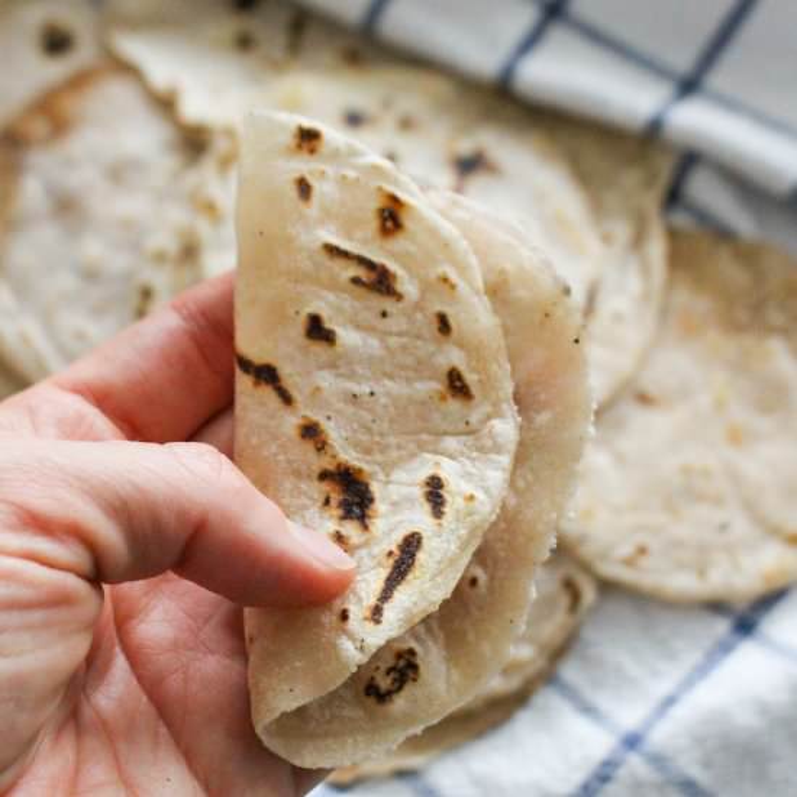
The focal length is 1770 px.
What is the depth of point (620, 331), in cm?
55.3
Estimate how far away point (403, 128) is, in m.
0.58
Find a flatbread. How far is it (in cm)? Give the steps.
Position in the image: (357, 403)
Edges: (345, 757), (351, 142)
Apparent size = √((351 − 345)² + (757 − 142)²) = 615 px
Actual size ≈ 14.0 cm
Distance from the camera = focal length × actual size ÷ apparent size = 1770 × 14.0 ÷ 615 = 40.3 cm
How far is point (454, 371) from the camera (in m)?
0.40
